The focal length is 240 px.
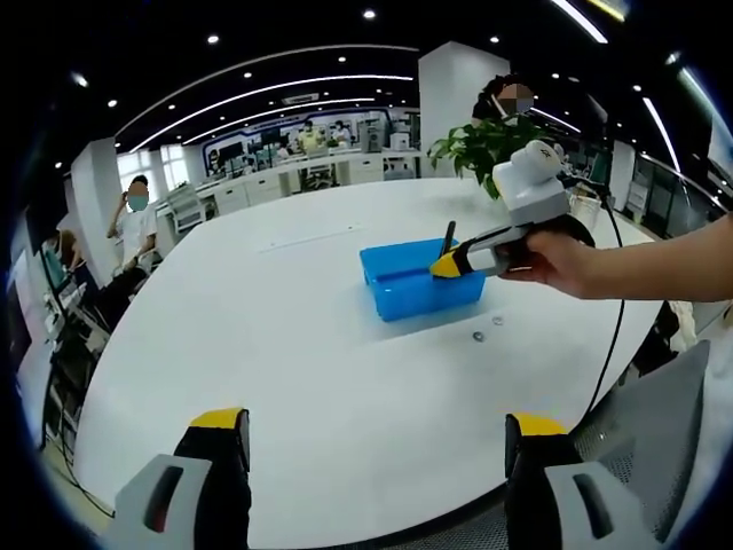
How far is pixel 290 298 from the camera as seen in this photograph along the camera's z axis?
0.372m

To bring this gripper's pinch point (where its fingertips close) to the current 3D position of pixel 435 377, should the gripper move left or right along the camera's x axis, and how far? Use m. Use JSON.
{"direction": "right", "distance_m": 0.058}

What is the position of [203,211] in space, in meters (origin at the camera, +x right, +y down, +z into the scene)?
(-1.813, -0.863, 1.903)

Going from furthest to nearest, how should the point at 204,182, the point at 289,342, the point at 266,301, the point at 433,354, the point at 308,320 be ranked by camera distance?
the point at 204,182 → the point at 266,301 → the point at 308,320 → the point at 289,342 → the point at 433,354

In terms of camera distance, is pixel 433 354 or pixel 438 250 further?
pixel 438 250

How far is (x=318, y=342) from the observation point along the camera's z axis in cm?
29.6

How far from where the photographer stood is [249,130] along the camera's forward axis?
3.817m

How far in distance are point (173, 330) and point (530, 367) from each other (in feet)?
1.838

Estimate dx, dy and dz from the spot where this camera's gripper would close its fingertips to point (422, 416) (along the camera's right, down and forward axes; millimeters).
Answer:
(38, 59, 96)

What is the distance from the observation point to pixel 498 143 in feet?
1.581

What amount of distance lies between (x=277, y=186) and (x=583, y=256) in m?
2.508

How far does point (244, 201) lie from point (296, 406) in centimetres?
247.2

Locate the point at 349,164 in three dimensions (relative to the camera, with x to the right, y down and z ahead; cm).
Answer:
(-30.2, -135.3, 223.6)

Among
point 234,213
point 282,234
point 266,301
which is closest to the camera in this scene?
point 266,301

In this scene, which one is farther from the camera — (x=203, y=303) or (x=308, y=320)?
(x=203, y=303)

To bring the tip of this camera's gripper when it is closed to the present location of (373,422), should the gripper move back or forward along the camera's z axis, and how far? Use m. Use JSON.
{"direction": "forward", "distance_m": 0.094}

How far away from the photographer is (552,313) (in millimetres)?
307

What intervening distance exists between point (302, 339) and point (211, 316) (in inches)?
7.75

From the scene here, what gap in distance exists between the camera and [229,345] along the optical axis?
293 mm

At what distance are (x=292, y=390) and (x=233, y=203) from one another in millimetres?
2491

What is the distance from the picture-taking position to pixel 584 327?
27.5cm

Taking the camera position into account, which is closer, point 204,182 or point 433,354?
point 433,354

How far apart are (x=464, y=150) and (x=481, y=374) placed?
24.43 inches

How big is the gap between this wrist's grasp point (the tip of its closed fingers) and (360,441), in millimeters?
112

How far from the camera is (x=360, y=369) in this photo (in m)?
0.261

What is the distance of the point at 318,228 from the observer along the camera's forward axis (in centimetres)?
60.3

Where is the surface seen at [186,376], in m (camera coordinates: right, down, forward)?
(-0.270, 0.114, 0.245)
